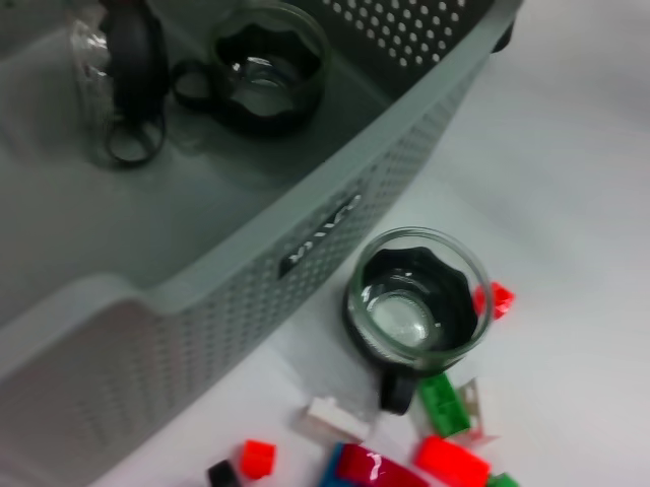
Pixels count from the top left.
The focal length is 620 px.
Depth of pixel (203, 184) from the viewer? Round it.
About 38 cm
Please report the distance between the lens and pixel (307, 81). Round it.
About 38 cm
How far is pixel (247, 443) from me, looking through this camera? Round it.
About 31 cm
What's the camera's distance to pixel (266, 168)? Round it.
About 40 cm
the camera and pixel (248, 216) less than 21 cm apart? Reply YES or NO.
NO
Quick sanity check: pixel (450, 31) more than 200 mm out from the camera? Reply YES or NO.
YES
